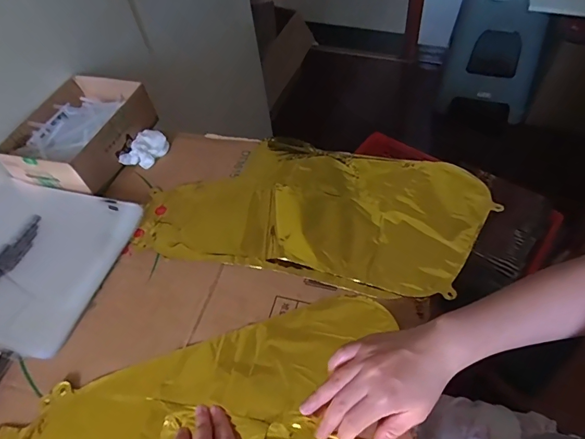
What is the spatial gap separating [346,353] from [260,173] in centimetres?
29.6

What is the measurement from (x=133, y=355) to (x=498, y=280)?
611 millimetres

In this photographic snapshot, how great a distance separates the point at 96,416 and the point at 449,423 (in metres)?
0.397

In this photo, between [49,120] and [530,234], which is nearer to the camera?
[49,120]

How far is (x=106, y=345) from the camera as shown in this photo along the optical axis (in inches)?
18.20

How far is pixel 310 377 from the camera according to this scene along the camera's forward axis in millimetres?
413

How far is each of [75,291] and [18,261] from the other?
0.285ft

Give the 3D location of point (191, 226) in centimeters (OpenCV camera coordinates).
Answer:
(-12.9, 0.8, 54.4)

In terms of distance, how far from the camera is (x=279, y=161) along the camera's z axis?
0.596 m

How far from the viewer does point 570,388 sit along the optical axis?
0.720 metres

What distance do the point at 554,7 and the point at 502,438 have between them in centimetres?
157.0

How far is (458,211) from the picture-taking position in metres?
0.524

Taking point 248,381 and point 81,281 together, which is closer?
point 248,381

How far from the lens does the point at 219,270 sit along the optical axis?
0.497 meters

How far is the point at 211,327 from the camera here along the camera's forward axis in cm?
45.6

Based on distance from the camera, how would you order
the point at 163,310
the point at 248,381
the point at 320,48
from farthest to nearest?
the point at 320,48, the point at 163,310, the point at 248,381

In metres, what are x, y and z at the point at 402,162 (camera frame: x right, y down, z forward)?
(0.158, -0.082, 0.580)

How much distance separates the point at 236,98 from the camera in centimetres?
149.3

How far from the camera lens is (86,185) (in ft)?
1.878

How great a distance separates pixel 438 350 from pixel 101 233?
426mm

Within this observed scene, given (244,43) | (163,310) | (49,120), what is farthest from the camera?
(244,43)

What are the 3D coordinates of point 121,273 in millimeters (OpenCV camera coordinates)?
(-206, 66, 516)

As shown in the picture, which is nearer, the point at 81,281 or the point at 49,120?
the point at 81,281
